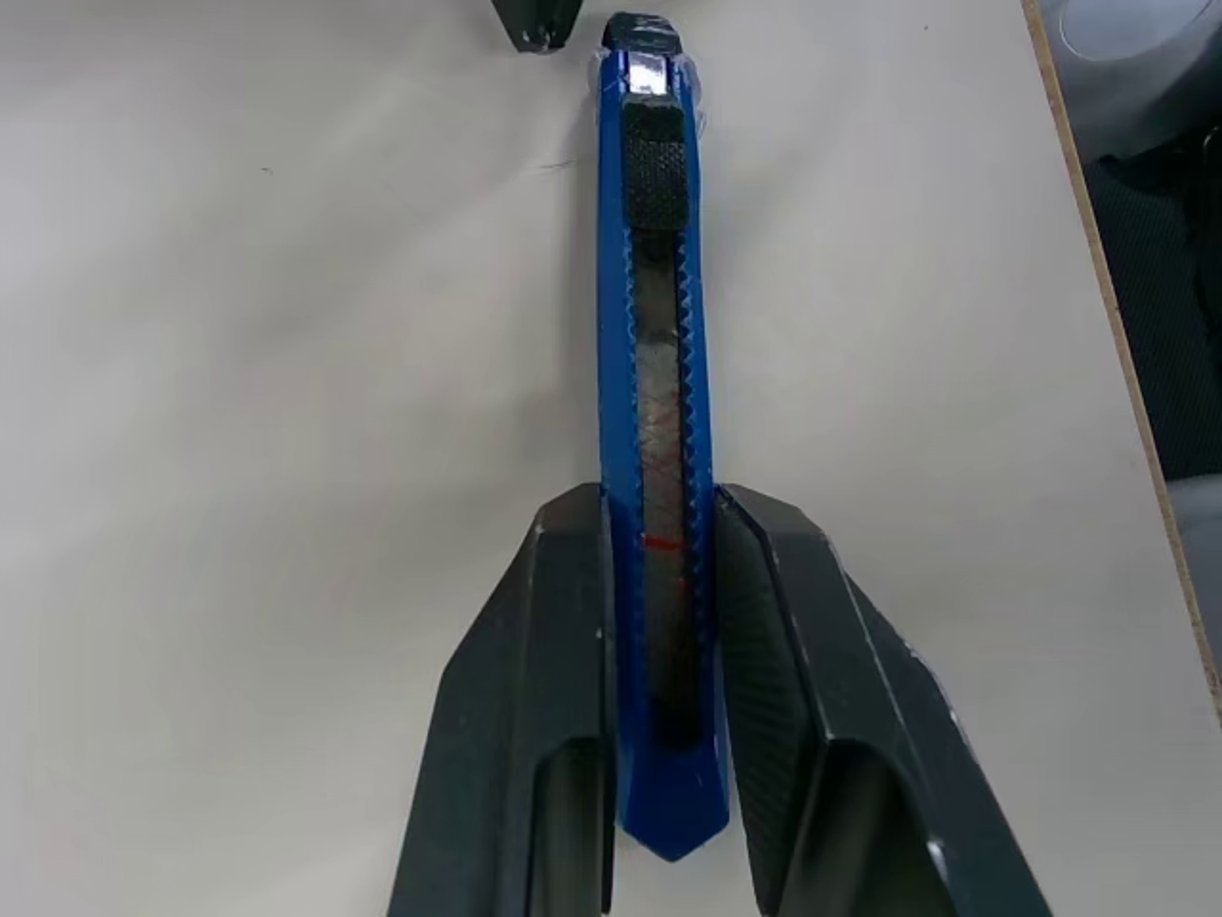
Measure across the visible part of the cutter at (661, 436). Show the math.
True span ≈ 1.4 cm
Opposite edges: (600, 439), (710, 434)
Apparent span = √((710 − 600)² + (439 − 434)²) = 110 px
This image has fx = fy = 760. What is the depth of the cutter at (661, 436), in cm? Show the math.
Distance = focal length × true span ÷ apparent span = 760 × 1.4 ÷ 110 = 9.7 cm
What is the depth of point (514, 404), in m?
0.107
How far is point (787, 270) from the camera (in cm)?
11.7
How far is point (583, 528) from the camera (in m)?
0.077
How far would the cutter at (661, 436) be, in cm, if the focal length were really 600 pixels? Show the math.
Distance = focal length × true span ÷ apparent span = 600 × 1.4 ÷ 110 = 7.6 cm
